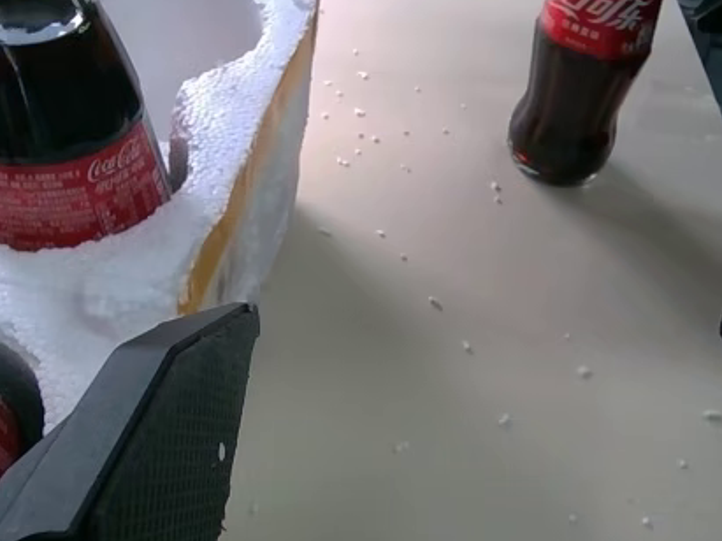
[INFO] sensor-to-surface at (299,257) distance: 0.296 metres
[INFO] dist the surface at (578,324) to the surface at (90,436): 0.248 metres
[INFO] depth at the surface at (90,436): 0.067 metres
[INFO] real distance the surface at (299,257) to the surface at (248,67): 0.094 metres
